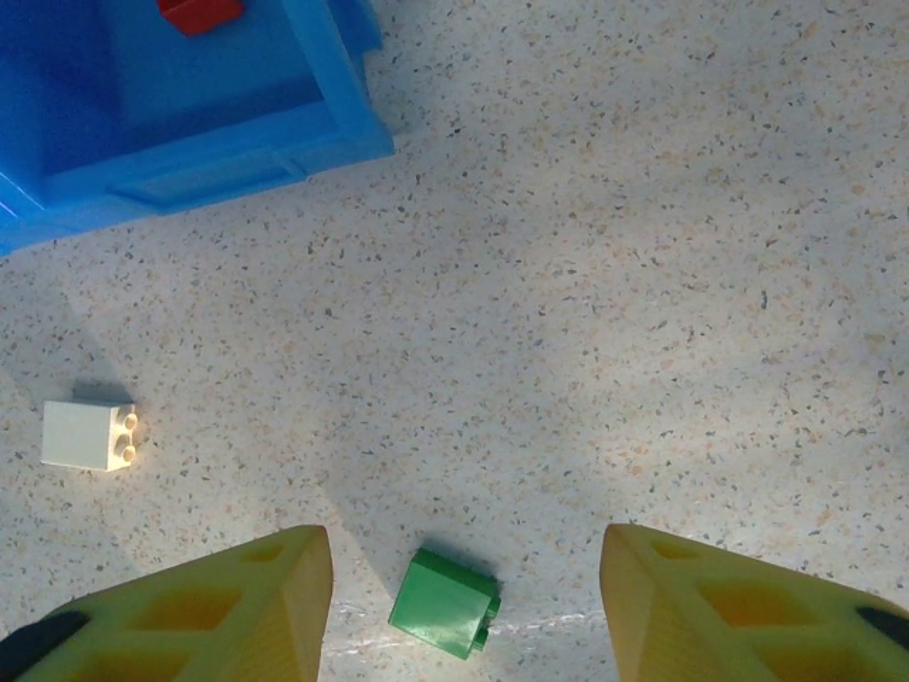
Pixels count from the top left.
A mislabeled point sits on the cream brick at (90,436) although it was supposed to mark the green brick at (443,604). Is the mistake an offset to the right or left?
left
Which object has less sideways clearance from the picture's right border, the green brick at (443,604) or the cream brick at (90,436)?
the green brick
